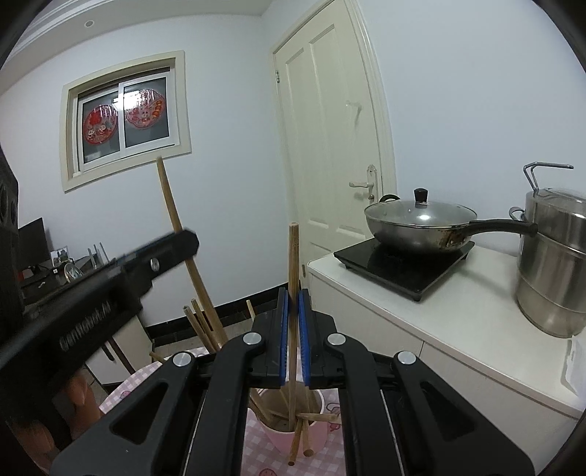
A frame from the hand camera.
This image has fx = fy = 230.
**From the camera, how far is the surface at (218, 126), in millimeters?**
1374 mm.

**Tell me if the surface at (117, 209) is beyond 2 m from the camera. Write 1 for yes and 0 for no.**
0

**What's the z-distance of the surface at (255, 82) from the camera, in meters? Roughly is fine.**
1.39 m.

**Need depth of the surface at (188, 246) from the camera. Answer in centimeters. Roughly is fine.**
12 cm.

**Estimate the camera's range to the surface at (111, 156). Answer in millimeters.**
1145 mm.

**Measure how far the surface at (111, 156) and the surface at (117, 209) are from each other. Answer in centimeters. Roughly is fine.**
40 cm.

